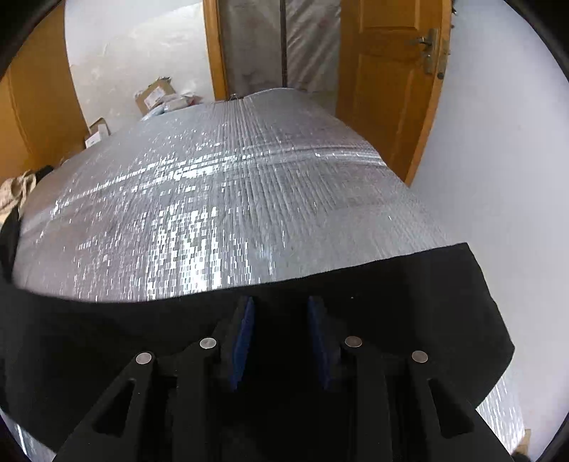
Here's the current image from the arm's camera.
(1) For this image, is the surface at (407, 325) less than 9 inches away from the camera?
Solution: yes
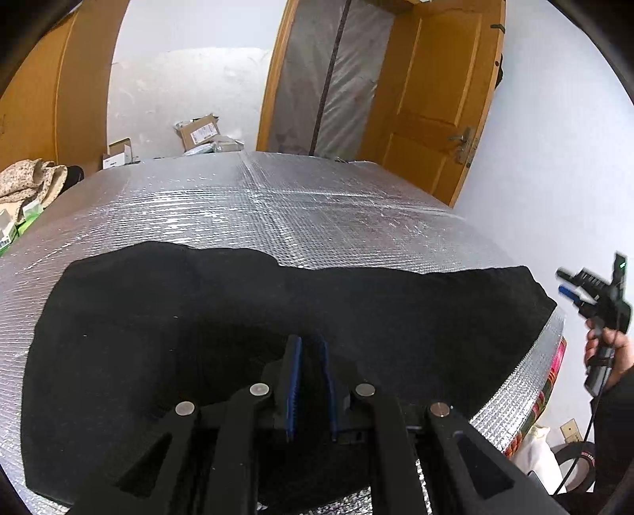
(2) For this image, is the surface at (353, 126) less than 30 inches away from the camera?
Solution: no
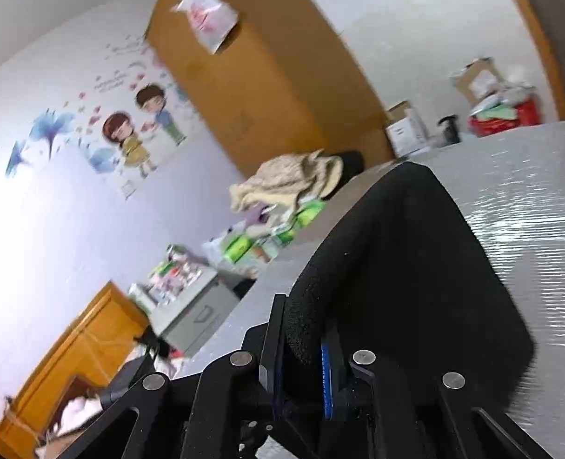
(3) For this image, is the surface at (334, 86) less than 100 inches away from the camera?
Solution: yes
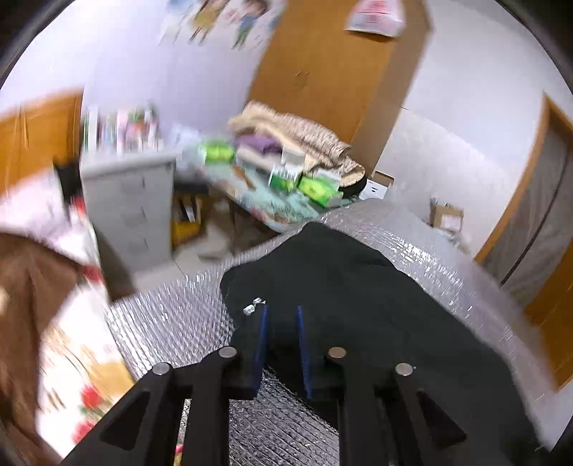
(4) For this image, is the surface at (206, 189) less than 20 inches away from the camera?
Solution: no
